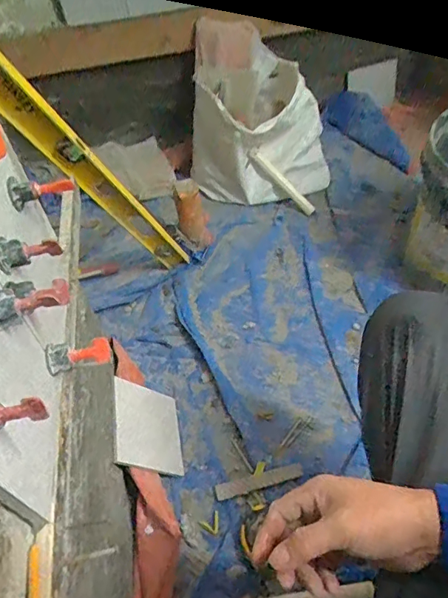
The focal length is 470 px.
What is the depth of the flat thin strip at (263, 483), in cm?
78.8
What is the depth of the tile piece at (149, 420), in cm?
80.4
